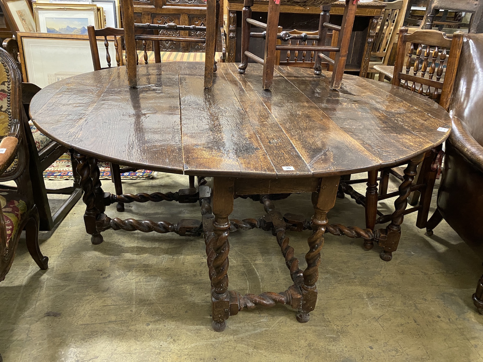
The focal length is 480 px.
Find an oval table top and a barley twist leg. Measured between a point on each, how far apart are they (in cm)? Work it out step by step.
Oval table top: at (238, 120), depth ≈ 208.1 cm
Barley twist leg: at (316, 244), depth ≈ 205.3 cm
Offset across the image ≈ 63.7 cm
Depth offset = 208.1 − 205.3 = 2.8 cm
Straight-line distance = √(offset across the image² + depth offset²) = √(63.7² + 2.8²) = 63.8 cm
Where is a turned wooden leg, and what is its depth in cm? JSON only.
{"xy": [221, 249], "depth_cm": 200.0}
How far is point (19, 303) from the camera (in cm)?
227.4
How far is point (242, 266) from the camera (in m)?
2.60
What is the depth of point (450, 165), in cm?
253.2
